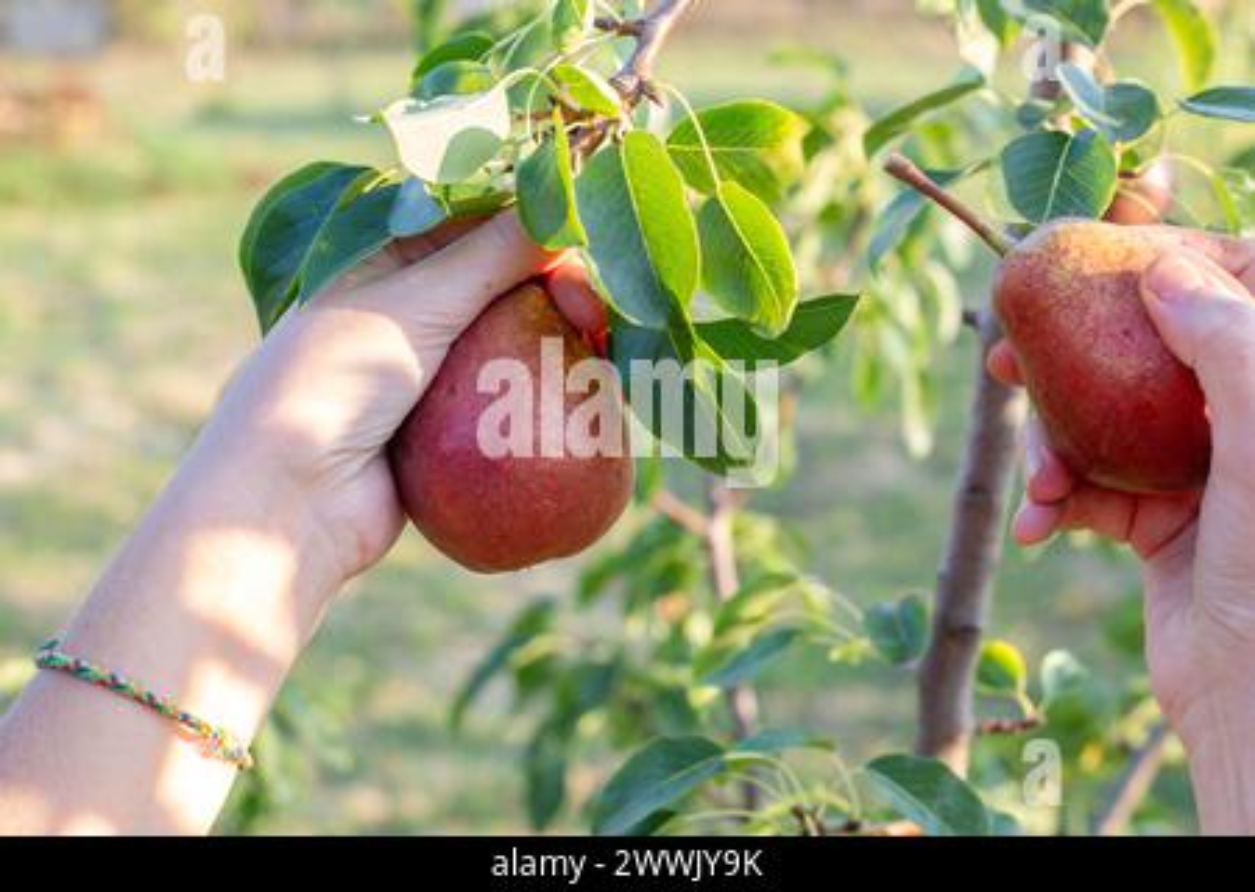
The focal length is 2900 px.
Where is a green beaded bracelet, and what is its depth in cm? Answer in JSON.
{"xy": [149, 701], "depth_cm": 78.1}
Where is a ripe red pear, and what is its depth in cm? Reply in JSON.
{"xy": [511, 483], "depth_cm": 81.4}
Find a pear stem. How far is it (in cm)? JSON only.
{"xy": [946, 202], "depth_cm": 83.3}
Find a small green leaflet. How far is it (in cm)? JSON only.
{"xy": [640, 229], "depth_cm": 76.5}
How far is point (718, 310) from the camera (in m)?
0.804
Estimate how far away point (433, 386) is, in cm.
83.0
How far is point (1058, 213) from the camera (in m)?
0.844
